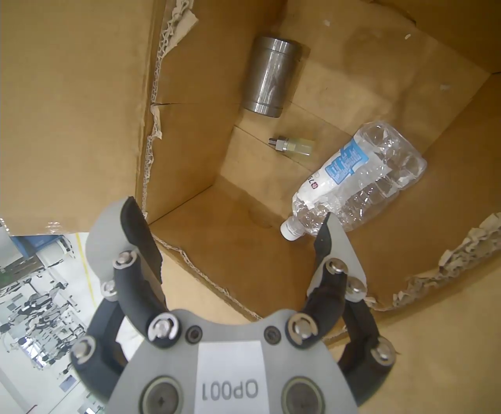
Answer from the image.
At what distance from the camera does the small fitting at 291,144 appear? Tell me briefly.
Around 24.3 cm.
the metal cylinder at 270,76 how wide
Tell me briefly.
4.9 cm
How far do you reckon the small fitting at 291,144 is from the metal cylinder at 270,76? Tell me briefly.
About 8.4 cm apart.
Give me the depth of the metal cylinder at 270,76. Tell me briefly.
Its depth is about 19.2 cm.
